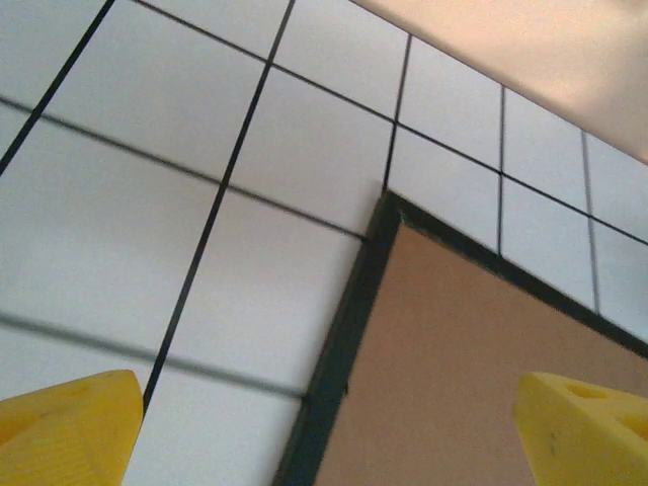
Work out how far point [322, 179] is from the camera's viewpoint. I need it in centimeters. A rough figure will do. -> 26 cm.
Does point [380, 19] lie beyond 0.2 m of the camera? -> Yes.
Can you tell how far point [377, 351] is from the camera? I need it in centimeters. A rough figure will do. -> 23 cm.
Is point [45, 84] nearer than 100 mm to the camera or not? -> No.
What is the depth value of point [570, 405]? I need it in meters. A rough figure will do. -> 0.07 m.
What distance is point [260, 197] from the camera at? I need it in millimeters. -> 235 mm.
